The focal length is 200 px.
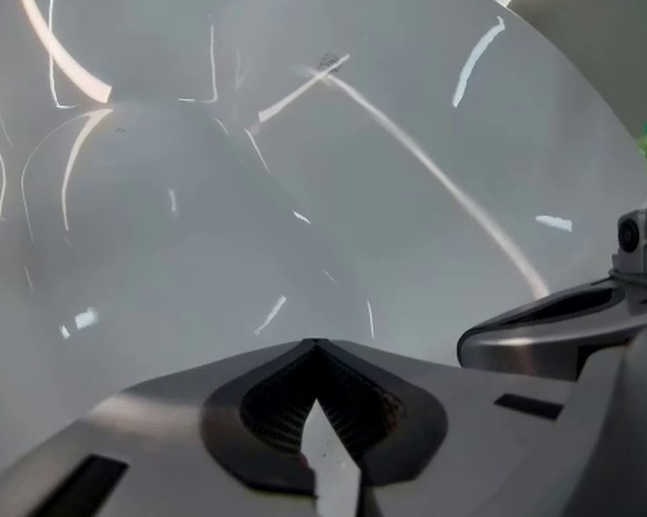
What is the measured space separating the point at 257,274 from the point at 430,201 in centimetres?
23.0

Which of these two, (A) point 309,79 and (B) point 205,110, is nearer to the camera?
(A) point 309,79

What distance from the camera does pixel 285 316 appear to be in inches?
9.45

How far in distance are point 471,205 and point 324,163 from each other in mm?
199

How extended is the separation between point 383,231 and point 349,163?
103mm

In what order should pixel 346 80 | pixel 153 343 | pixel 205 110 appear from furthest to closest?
pixel 205 110 > pixel 346 80 > pixel 153 343

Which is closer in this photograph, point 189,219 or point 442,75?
point 442,75

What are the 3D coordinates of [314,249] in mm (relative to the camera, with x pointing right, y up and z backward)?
(-13, 13, -290)

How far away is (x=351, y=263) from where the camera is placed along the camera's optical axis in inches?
11.19

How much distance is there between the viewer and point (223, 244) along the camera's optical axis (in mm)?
244

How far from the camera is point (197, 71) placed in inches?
11.75

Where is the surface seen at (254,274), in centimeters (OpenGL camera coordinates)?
(-8.6, -2.1, -24.6)

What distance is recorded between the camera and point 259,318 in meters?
0.23

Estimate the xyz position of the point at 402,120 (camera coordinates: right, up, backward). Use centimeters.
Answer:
(9.9, 16.8, -21.2)

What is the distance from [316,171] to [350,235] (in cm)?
10.7

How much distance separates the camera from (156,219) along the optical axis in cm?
21.4

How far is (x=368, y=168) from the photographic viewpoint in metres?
0.25

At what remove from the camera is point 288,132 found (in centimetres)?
29.2

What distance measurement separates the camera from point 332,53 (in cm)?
21.5

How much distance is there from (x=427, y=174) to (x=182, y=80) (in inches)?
21.30

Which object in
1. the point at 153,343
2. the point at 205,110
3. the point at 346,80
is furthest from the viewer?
the point at 205,110

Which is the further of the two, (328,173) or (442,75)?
(328,173)

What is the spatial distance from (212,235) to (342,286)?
7.41 inches
